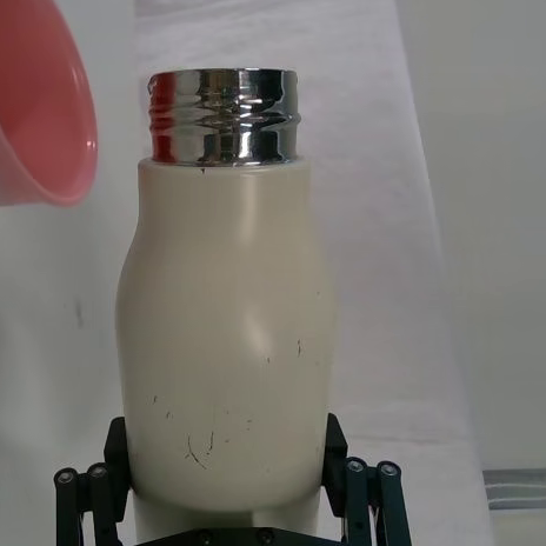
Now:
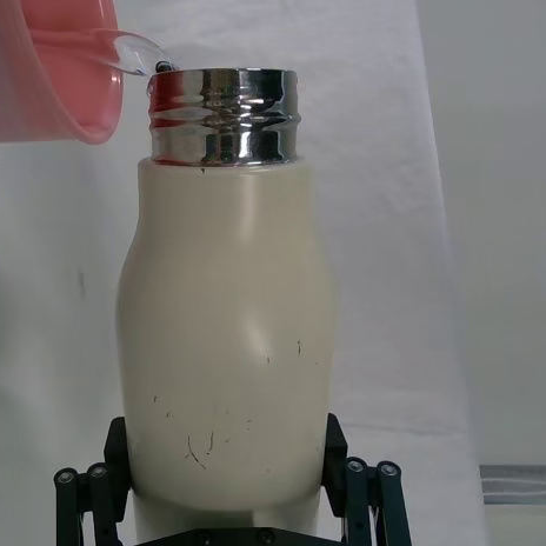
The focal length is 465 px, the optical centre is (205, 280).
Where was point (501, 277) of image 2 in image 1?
[501, 280]
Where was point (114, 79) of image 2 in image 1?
[89, 143]
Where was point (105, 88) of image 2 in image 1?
[81, 153]
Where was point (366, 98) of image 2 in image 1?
[354, 113]
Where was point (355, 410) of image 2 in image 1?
[356, 420]
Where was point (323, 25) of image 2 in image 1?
[309, 44]
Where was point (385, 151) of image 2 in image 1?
[375, 164]
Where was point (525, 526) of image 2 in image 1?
[537, 530]
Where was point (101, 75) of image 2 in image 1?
[78, 139]
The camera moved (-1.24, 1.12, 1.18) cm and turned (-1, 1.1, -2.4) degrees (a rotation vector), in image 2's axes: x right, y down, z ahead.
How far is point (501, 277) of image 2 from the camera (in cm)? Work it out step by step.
Match in image 1: (501, 280)
Lens distortion: small
Without the rotation = (501, 280) rotated by (1, -1.1, 2.4) degrees = (488, 284)
Disparity in x = 488 - 501 = -13 px
Pixels from centre = 488 - 205 = 283 px
Depth = (focal length * move right - pixels from centre * move ahead) / disparity = (465 * (-1.24) - 283 * 1.18) / (-13) = (-576.6 - 333.94) / (-13) = -910.54 / (-13) = 70.0 cm
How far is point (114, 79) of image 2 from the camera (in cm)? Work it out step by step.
Match in image 1: (89, 143)
Lens distortion: small
Without the rotation = (89, 143) rotated by (1, -1.1, 2.4) degrees = (85, 128)
Disparity in y = 128 - 79 = 49 px
Pixels from centre = 128 - 280 = -152 px
Depth = (focal length * move down - pixels from centre * move ahead) / disparity = (465 * 1.12 - (-152) * 1.18) / 49 = (520.8 - (-179.36)) / 49 = 700.16 / 49 = 14.3 cm
